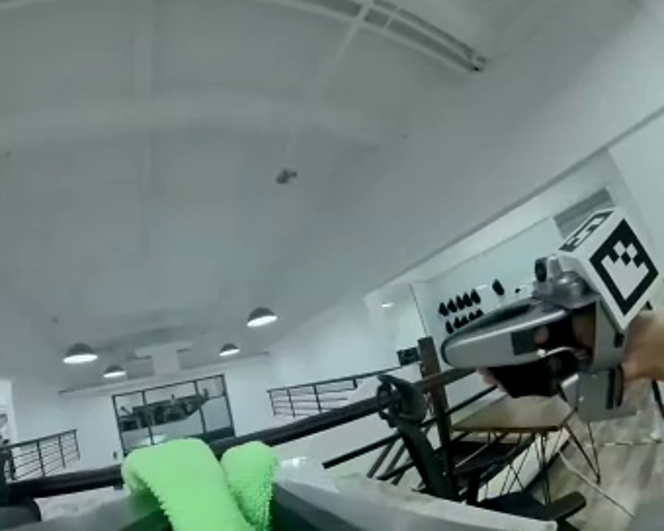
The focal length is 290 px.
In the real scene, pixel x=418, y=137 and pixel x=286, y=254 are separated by 2.83 metres, point to point.
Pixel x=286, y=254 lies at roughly 5.34 metres from the camera.
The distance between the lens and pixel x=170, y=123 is 2.45 metres.
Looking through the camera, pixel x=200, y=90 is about 2.34 metres away.
